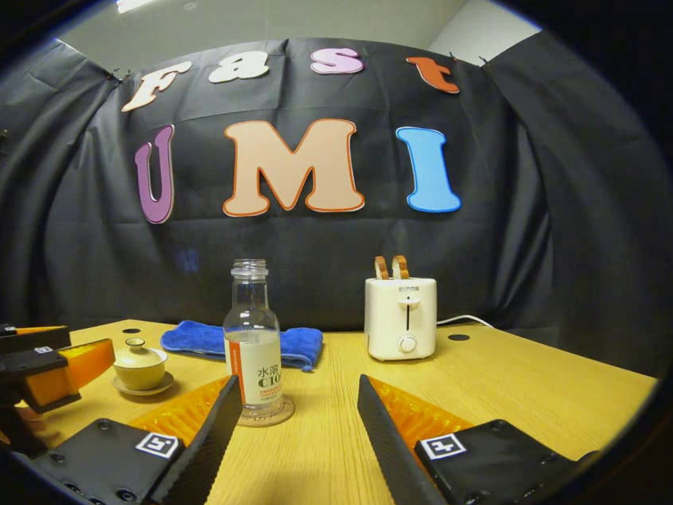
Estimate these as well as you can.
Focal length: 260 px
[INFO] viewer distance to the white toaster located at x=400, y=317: 428 millimetres
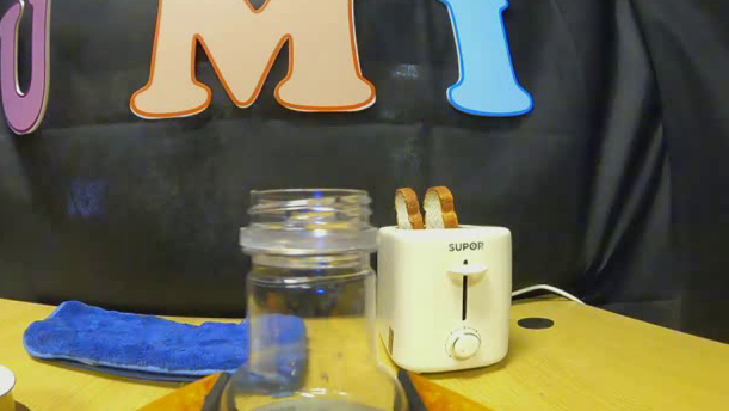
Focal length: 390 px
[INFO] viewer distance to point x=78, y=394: 245 millimetres
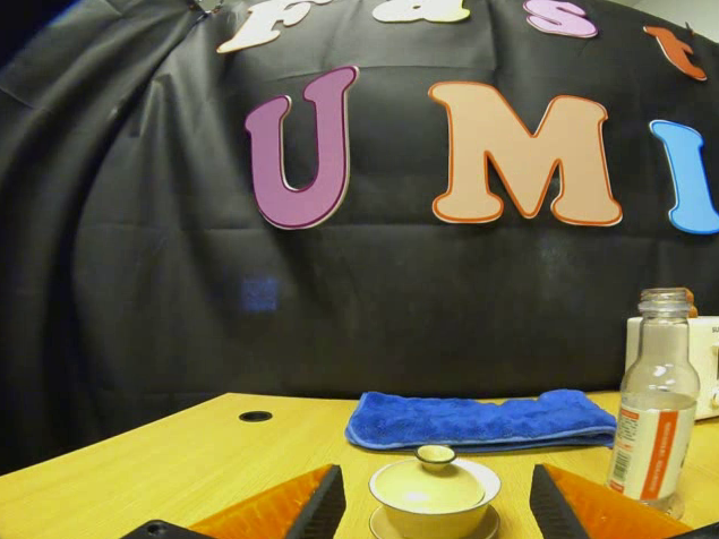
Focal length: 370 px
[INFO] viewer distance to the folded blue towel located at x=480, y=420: 357 millimetres
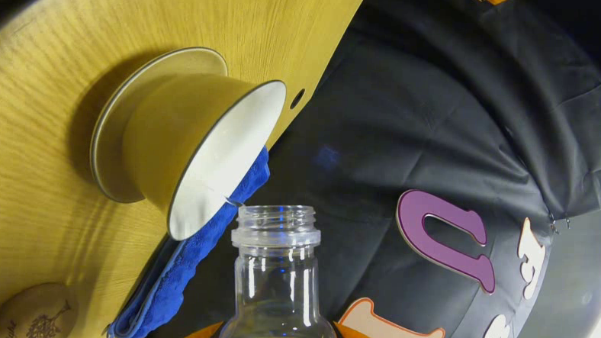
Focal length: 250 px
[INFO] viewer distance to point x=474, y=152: 639 millimetres
